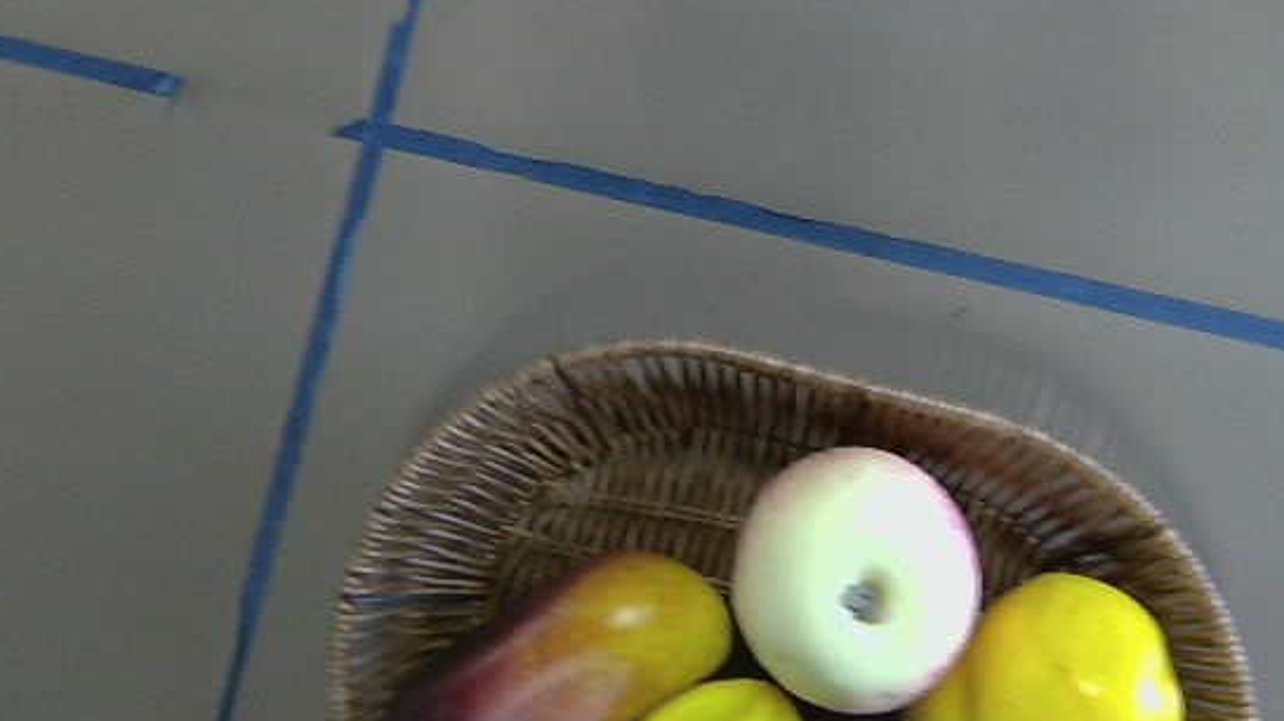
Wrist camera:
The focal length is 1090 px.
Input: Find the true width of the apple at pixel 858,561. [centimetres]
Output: 7.4 cm
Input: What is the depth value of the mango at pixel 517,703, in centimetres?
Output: 34.8 cm
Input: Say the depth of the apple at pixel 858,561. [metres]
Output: 0.327 m
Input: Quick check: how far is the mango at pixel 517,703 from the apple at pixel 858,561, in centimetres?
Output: 12.0 cm
